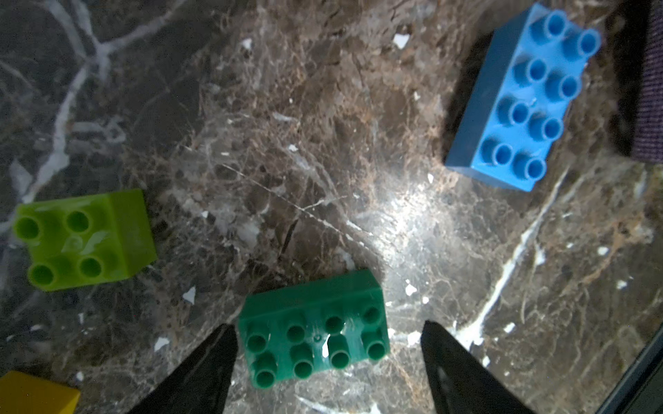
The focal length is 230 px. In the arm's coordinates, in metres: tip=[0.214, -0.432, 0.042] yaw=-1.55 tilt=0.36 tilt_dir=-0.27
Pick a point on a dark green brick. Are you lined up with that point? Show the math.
Dark green brick: pixel (313, 335)
Going straight down, the gripper lands at: (324, 324)
Error right in the picture ~ -0.005 m
Error up in the picture ~ -0.005 m
Picture right, in the arm's axes = (cos(yaw), sin(yaw)) = (cos(-1.55), sin(-1.55)) = (0.021, -1.000)
Picture up, in the arm's axes = (-sin(yaw), cos(yaw)) = (1.000, 0.021)
Move = error right * picture right + error up * picture up = -0.005 * (0.021, -1.000) + (-0.005) * (1.000, 0.021) = (-0.005, 0.005) m
Target = tip + move = (0.214, -0.432) + (-0.005, 0.005) = (0.209, -0.427) m
Length of the move = sqrt((-0.005)**2 + 0.005**2) = 0.007 m
Lined up (within 0.02 m)? 0.007 < 0.02, so yes
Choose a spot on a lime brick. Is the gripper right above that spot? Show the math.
Lime brick: pixel (84, 239)
Going straight down, the gripper lands at: (324, 324)
Error right in the picture ~ -0.088 m
Error up in the picture ~ 0.038 m
Picture right, in the arm's axes = (cos(yaw), sin(yaw)) = (cos(-1.55), sin(-1.55)) = (0.021, -1.000)
Picture up, in the arm's axes = (-sin(yaw), cos(yaw)) = (1.000, 0.021)
Move = error right * picture right + error up * picture up = -0.088 * (0.021, -1.000) + 0.038 * (1.000, 0.021) = (0.036, 0.089) m
Target = tip + move = (0.214, -0.432) + (0.036, 0.089) = (0.250, -0.343) m
Length of the move = sqrt(0.036**2 + 0.089**2) = 0.096 m
Lined up (within 0.02 m)? 0.096 >= 0.02, so no
